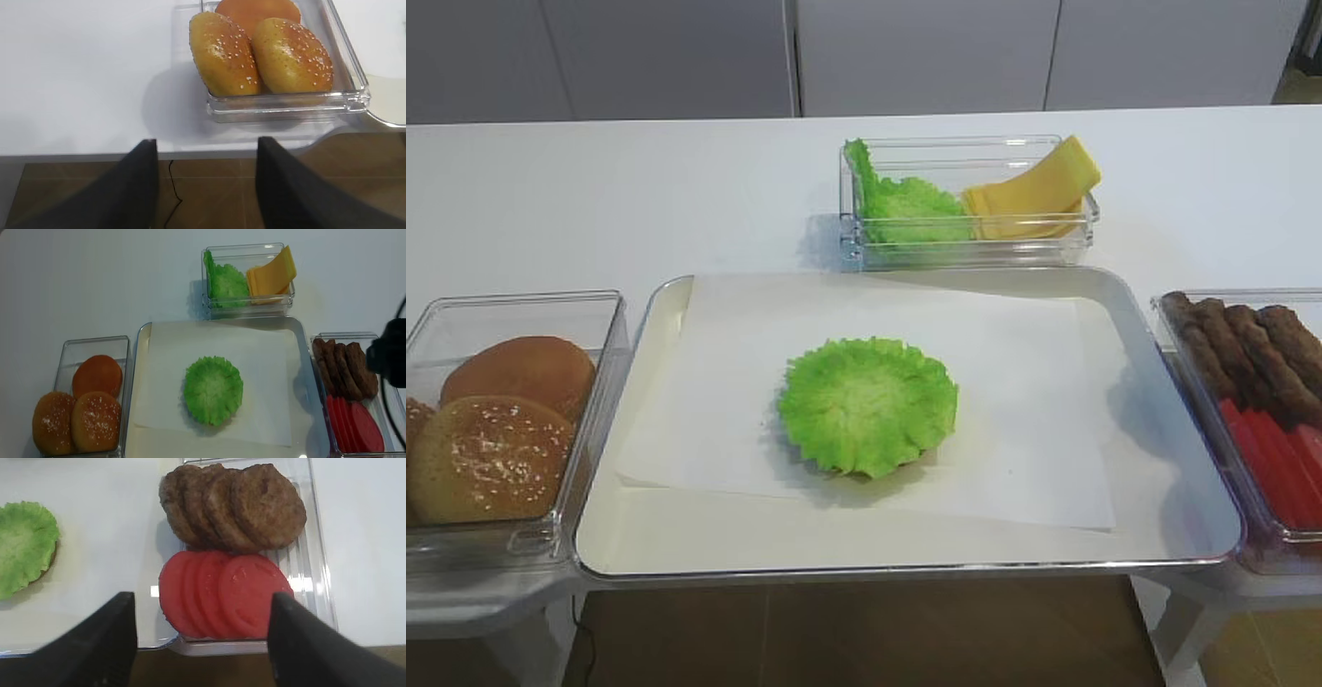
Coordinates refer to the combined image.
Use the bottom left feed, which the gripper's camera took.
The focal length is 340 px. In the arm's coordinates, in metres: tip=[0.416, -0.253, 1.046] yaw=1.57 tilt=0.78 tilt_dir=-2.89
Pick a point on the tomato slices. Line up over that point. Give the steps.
Tomato slices: at (222, 594)
Going straight down, the gripper lands at: (257, 657)
Gap right in the image ≈ -0.023 m
Gap up in the image ≈ 0.051 m
Image right, in the arm's axes = (cos(yaw), sin(yaw)) = (cos(1.57), sin(1.57)) = (0.001, 1.000)
Image up, in the arm's axes = (-sin(yaw), cos(yaw)) = (-1.000, 0.001)
Move = gap right × image right + gap up × image up = -0.023 × (0.001, 1.000) + 0.051 × (-1.000, 0.001) = (-0.051, -0.023) m
Target = tip + move = (0.416, -0.253) + (-0.051, -0.023) = (0.365, -0.276) m
Length of the move = √((-0.051)² + (-0.023)²) = 0.056 m
Lined up before the move (within 0.02 m)? 0.056 ≥ 0.02, so no
